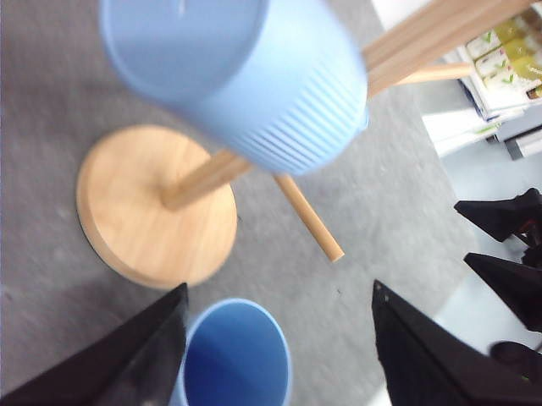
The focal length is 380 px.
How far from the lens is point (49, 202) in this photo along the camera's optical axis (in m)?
0.298

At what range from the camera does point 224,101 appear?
0.415 feet

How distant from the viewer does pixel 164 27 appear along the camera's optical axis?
4.70 inches

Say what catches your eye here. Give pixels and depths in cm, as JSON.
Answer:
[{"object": "open cup", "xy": [237, 355], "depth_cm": 29.2}]

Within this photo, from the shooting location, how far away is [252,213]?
0.436 m

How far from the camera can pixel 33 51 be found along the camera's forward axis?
32.7cm

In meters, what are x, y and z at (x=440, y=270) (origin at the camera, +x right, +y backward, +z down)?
(0.288, -0.700, 0.123)

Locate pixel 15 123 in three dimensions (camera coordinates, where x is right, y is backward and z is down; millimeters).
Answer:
(-207, -300, -62)

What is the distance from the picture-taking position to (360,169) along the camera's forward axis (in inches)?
24.76

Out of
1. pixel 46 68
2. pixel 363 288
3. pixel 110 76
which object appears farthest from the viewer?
pixel 363 288

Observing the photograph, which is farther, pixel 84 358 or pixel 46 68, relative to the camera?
pixel 46 68

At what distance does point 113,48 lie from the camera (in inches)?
4.91

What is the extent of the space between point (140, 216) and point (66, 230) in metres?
0.056

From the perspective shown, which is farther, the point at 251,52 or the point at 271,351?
the point at 271,351

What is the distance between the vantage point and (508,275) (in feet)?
1.103

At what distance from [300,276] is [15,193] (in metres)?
0.292

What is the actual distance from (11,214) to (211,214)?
0.530 feet

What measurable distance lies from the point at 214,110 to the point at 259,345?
199 mm
